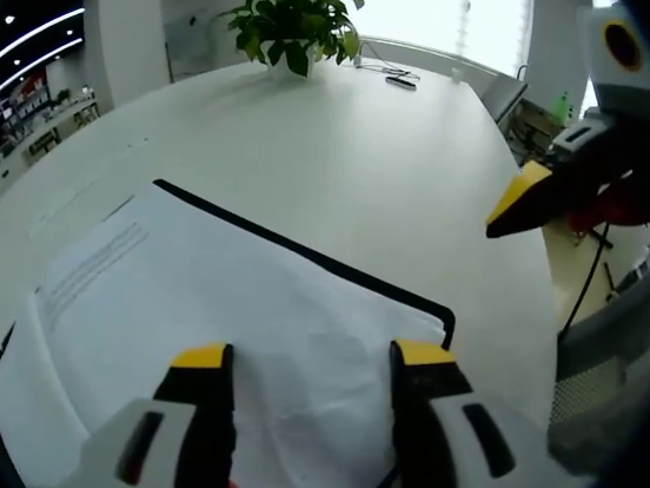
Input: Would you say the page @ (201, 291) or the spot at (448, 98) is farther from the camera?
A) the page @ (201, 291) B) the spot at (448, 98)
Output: B
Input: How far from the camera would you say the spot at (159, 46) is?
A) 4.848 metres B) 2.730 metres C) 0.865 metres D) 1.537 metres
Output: D
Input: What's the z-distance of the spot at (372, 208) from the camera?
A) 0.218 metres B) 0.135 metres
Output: A
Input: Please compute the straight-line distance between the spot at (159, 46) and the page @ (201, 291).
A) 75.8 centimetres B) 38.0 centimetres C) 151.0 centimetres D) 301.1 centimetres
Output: D
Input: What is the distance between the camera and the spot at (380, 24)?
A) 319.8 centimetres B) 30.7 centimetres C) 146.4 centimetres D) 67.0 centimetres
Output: C
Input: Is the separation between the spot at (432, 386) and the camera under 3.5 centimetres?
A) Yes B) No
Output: B
